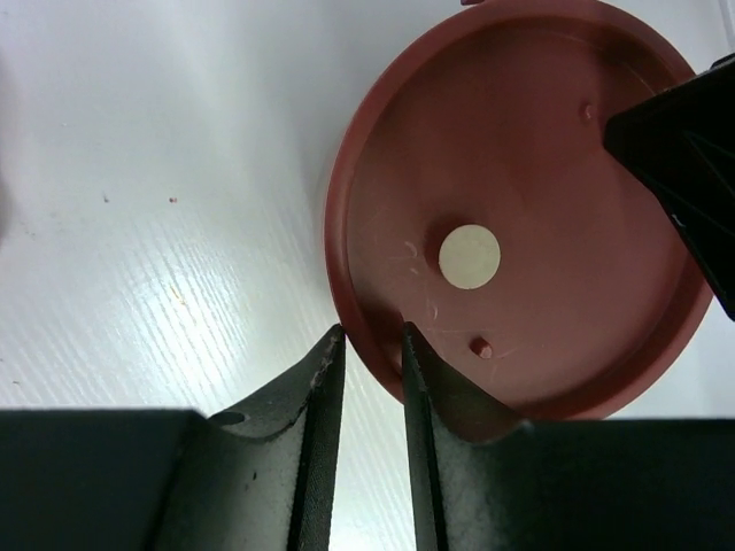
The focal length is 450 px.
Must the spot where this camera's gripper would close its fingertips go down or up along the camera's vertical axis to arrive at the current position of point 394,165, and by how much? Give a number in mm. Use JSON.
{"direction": "up", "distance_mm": 53}

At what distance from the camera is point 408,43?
0.726 ft

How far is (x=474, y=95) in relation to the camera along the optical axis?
13.9cm

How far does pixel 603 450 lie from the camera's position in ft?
0.105

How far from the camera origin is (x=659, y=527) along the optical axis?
29 mm

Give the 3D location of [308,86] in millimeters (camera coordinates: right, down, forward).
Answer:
(-32, -92, 216)

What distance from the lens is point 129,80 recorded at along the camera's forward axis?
0.656 feet

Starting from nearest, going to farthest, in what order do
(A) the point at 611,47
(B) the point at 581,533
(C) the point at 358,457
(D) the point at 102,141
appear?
(B) the point at 581,533
(A) the point at 611,47
(D) the point at 102,141
(C) the point at 358,457

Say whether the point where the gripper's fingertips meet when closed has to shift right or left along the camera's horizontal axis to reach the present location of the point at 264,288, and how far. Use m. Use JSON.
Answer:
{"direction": "left", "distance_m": 0.054}

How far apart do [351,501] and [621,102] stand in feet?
0.782

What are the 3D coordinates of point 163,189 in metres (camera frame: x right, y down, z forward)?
(-0.099, -0.041, 0.211)

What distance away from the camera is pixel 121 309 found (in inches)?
8.51

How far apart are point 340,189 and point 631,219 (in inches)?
4.12

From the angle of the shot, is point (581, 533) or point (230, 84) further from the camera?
point (230, 84)

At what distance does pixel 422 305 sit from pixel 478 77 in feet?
0.243

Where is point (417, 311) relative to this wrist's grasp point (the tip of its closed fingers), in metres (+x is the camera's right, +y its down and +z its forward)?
(0.016, -0.007, 0.001)

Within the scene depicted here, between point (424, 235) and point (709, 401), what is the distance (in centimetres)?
27.8

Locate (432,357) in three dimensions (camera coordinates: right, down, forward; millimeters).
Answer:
(14, 20, 110)

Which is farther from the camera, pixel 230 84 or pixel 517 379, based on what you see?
pixel 230 84

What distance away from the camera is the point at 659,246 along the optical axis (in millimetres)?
163

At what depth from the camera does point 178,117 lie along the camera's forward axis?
0.207 metres

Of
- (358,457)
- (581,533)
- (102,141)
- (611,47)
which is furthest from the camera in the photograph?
(358,457)

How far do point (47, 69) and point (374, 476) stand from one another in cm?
25.9

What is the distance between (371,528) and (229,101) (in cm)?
24.7

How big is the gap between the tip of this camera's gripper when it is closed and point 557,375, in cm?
7.3

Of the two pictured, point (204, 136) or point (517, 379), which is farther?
point (204, 136)

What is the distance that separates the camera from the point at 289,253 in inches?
8.96
